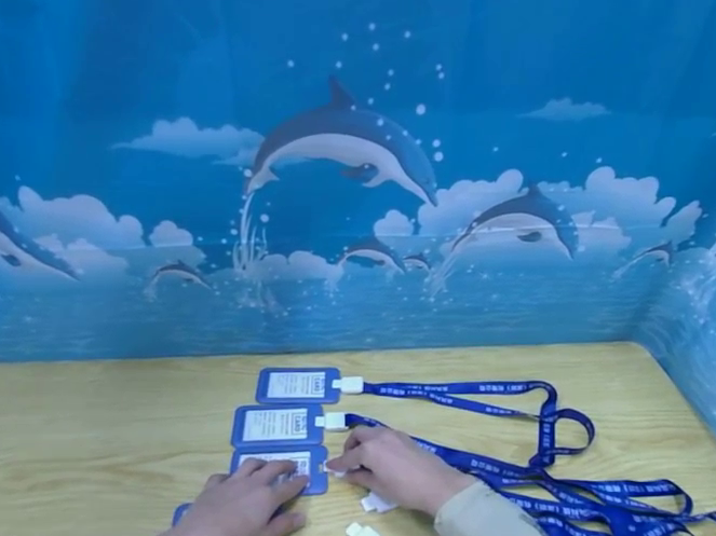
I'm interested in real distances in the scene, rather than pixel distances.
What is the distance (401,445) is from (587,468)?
0.816 ft

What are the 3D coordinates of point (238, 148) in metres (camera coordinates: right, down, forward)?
(-0.114, -0.125, 0.500)

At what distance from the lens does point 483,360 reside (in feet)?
2.407

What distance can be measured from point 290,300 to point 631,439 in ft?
1.538

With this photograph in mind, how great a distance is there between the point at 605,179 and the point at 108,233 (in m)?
0.541

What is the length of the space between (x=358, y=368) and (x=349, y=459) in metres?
0.196

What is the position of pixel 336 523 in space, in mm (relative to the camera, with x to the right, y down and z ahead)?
(-22, 295, 513)

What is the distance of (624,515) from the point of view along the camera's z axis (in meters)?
0.527

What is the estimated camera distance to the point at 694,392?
0.669 m

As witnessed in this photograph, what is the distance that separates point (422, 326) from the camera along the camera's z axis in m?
0.708

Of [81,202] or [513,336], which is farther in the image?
[513,336]

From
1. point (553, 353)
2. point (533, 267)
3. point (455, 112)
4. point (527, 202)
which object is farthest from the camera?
point (553, 353)

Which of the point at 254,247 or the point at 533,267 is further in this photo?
the point at 533,267

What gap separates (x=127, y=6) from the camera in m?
0.420

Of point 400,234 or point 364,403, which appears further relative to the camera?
point 364,403

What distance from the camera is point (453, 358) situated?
73.8cm

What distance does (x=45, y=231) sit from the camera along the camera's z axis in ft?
1.795

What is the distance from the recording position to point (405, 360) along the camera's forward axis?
73.0 centimetres

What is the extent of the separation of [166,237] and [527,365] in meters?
0.518

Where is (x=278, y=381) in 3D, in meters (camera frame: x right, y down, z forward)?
(-0.108, 0.173, 0.688)

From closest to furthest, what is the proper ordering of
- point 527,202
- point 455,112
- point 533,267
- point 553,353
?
point 455,112 → point 527,202 → point 533,267 → point 553,353

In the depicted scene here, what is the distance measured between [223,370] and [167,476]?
0.177m

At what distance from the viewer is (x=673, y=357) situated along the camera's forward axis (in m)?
0.715
